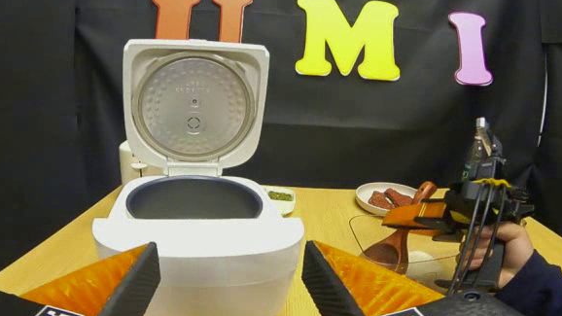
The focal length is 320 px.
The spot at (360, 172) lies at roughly 40.2 inches from the camera.
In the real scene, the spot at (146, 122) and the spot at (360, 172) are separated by 29.5 inches, point to point.
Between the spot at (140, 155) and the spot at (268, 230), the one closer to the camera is the spot at (268, 230).
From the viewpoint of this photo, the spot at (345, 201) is 33.2 inches away.
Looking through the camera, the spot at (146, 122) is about 18.1 inches away.
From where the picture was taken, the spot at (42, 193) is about 30.5 inches away.
